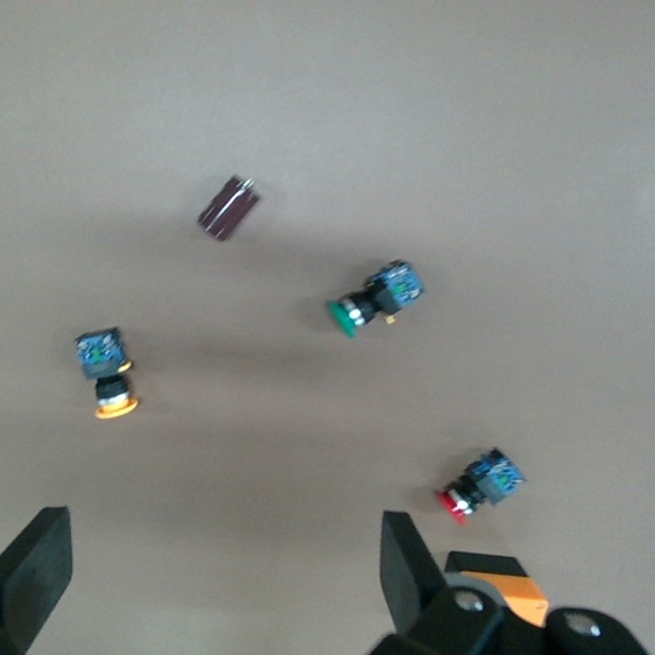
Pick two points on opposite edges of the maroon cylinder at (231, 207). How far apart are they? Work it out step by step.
Actual size ≈ 2.9 cm
Opposite edges: (216, 195), (243, 218)
Apparent size = sqrt((243 - 216)^2 + (218 - 195)^2) = 35 px
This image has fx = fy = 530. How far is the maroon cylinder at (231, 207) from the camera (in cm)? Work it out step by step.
Distance = focal length * actual size / apparent size = 530 * 2.9 / 35 = 43.9 cm
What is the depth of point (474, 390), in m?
0.511
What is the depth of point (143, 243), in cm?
47.3
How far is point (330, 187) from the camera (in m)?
0.461
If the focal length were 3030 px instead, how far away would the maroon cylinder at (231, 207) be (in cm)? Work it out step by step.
Distance = focal length * actual size / apparent size = 3030 * 2.9 / 35 = 251.1 cm
